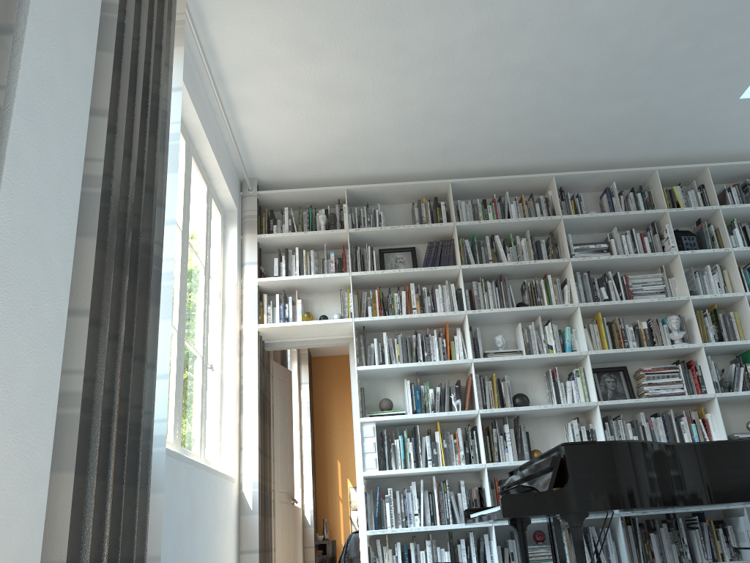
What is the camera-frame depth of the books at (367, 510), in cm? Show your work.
Edge pixels: (365, 491), (368, 530)
True span parallel to the image plane ≈ 26.9 cm
Span in the image = √((368 − 365)² + (530 − 491)²) = 39 px
Focal length ≈ 650 px
Distance = focal length × true span ÷ span in the image = 650 × 26.9 ÷ 39 = 448.3 cm
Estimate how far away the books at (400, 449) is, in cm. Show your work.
Edge pixels: (398, 434), (400, 469)
True span parallel to the image plane ≈ 25.2 cm
Span in the image = √((400 − 398)² + (469 − 434)²) = 35 px
Distance = focal length × true span ÷ span in the image = 650 × 25.2 ÷ 35 = 468.0 cm
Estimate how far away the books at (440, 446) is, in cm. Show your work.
Edge pixels: (436, 422), (442, 466)
True span parallel to the image plane ≈ 31.5 cm
Span in the image = √((442 − 436)² + (466 − 422)²) = 44 px
Distance = focal length × true span ÷ span in the image = 650 × 31.5 ÷ 44 = 465.3 cm
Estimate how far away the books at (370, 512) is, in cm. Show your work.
Edge pixels: (369, 491), (371, 530)
True span parallel to the image plane ≈ 26.8 cm
Span in the image = √((371 − 369)² + (530 − 491)²) = 39 px
Distance = focal length × true span ÷ span in the image = 650 × 26.8 ÷ 39 = 446.7 cm
